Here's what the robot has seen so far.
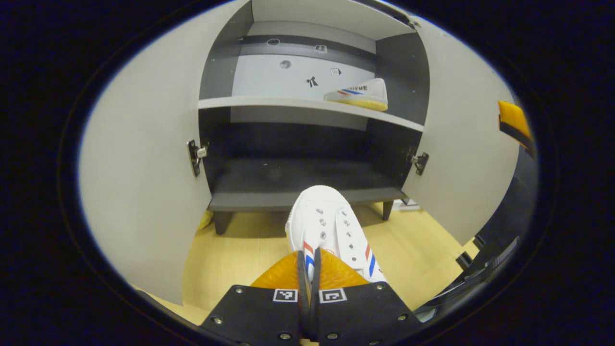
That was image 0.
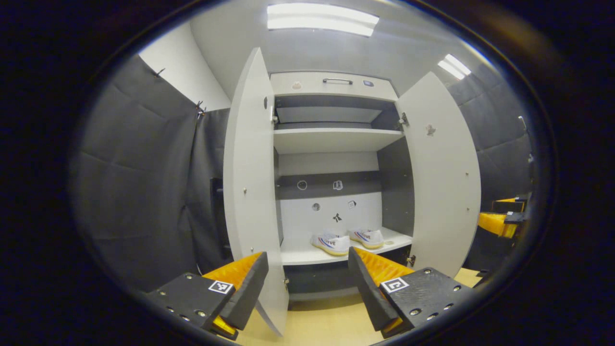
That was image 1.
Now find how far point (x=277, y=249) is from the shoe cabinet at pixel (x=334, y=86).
688 mm
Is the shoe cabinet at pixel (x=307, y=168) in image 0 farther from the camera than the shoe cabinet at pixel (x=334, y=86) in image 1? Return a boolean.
False
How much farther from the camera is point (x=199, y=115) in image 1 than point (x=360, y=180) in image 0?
614 mm
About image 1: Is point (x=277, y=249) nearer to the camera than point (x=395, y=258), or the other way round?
Point (x=277, y=249)
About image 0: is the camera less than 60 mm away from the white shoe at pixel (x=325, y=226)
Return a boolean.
False
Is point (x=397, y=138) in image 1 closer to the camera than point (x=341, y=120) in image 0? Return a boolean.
False
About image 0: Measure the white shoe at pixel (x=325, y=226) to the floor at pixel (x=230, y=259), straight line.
251 mm
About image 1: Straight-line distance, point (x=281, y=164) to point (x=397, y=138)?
565 mm
